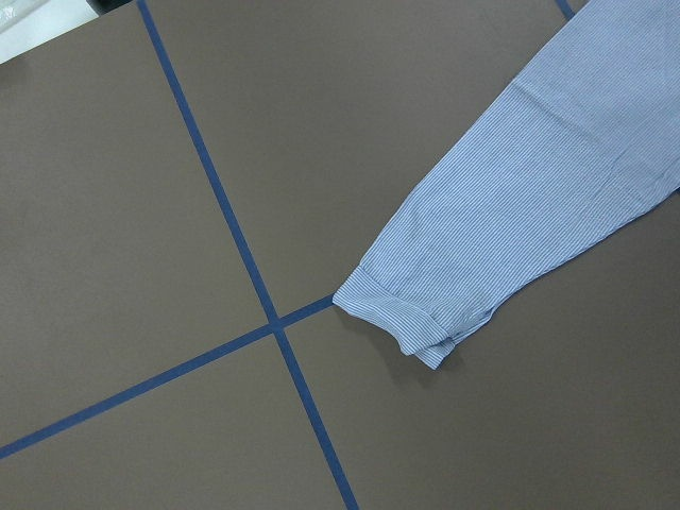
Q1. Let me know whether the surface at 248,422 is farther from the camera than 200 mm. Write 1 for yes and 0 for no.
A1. 1

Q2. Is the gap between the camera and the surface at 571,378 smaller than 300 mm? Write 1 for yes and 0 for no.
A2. 0

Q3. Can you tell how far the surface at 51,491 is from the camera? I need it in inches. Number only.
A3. 17.9

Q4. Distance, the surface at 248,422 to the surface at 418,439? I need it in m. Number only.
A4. 0.154

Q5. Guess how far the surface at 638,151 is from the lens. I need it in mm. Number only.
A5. 468

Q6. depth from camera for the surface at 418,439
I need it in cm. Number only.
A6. 43.7

